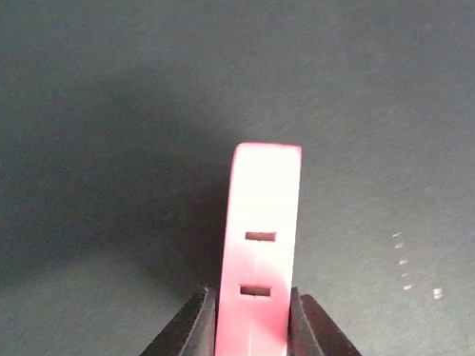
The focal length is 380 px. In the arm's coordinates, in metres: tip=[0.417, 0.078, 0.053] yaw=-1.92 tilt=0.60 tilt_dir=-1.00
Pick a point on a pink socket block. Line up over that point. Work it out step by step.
Pink socket block: pixel (259, 258)
Going straight down, the gripper lands at: (252, 313)
Gap right in the image ≈ -0.001 m
Gap up in the image ≈ 0.015 m
Image right, in the arm's axes = (cos(yaw), sin(yaw)) = (cos(-1.92), sin(-1.92)) = (-0.342, -0.940)
Image up, in the arm's axes = (-sin(yaw), cos(yaw)) = (0.940, -0.342)
Move = gap right × image right + gap up × image up = -0.001 × (-0.342, -0.940) + 0.015 × (0.940, -0.342) = (0.014, -0.004) m
New position = tip + move = (0.417, 0.078) + (0.014, -0.004) = (0.431, 0.074) m
Length of the move = √(0.014² + (-0.004)²) = 0.015 m
Lined up already (within 0.02 m)? 0.015 < 0.02, so yes
